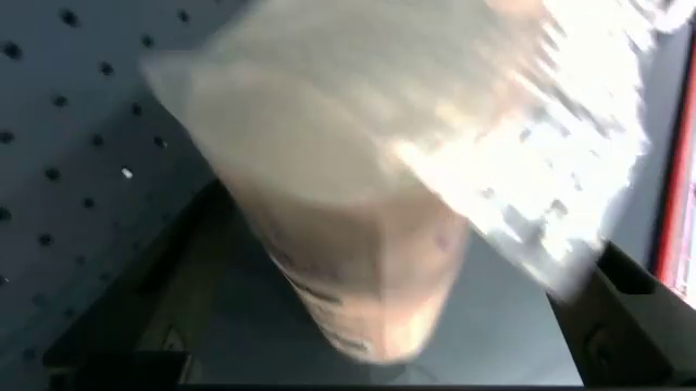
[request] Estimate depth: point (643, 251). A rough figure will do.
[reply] around 24 cm
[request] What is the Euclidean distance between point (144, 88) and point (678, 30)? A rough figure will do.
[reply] around 49 cm
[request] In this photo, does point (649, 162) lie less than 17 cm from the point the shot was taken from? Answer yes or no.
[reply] no
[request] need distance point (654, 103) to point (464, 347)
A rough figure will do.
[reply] around 28 cm
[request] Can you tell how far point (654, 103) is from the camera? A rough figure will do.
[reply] around 31 cm
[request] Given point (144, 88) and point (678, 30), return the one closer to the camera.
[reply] point (144, 88)
